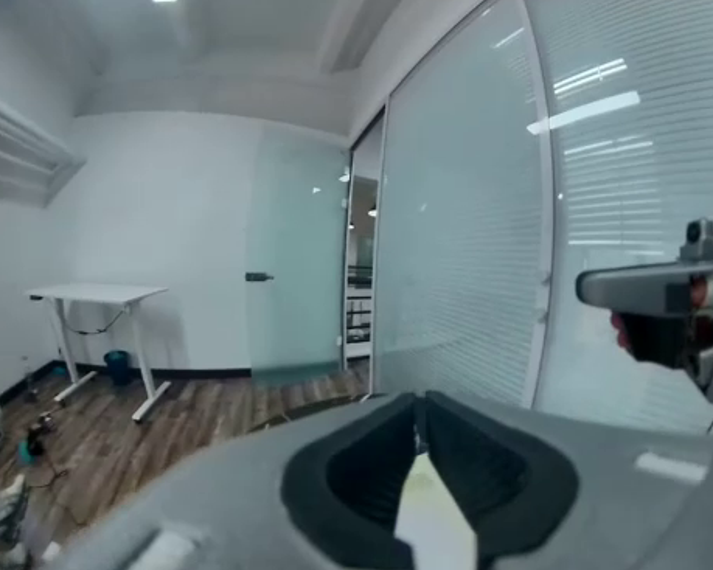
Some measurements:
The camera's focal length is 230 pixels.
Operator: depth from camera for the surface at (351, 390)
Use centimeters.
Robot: 197.0 centimeters
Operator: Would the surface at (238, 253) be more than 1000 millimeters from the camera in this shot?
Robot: Yep
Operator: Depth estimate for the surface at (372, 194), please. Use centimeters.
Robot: 233.0 centimeters
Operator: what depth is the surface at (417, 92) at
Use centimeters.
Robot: 100.4 centimeters
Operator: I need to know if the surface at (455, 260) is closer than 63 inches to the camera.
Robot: Yep
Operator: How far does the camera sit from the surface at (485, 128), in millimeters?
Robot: 603 millimeters
